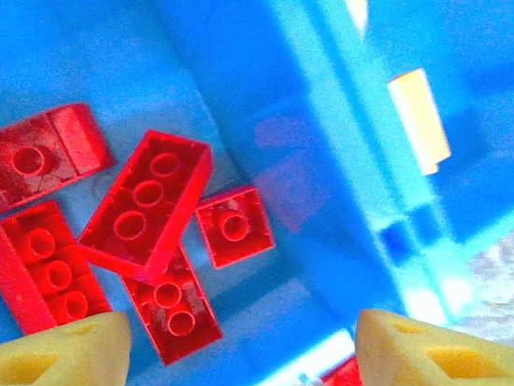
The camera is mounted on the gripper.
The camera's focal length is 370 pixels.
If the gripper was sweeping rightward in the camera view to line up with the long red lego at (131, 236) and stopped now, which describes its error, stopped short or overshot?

overshot

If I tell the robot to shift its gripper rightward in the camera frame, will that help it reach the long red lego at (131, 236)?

no

